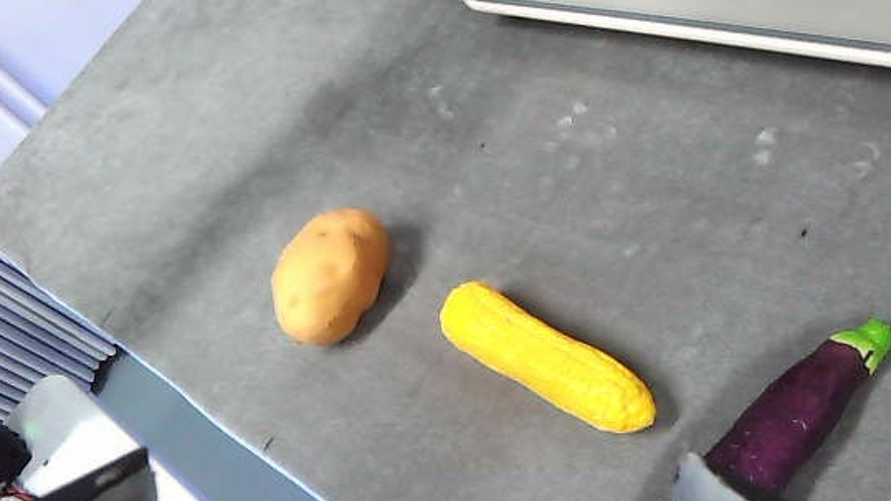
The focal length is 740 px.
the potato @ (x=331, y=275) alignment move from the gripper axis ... 5.1 centimetres left, 6.2 centimetres down
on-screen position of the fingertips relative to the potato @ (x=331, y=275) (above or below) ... below
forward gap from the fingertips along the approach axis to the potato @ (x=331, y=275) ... 31.0 centimetres
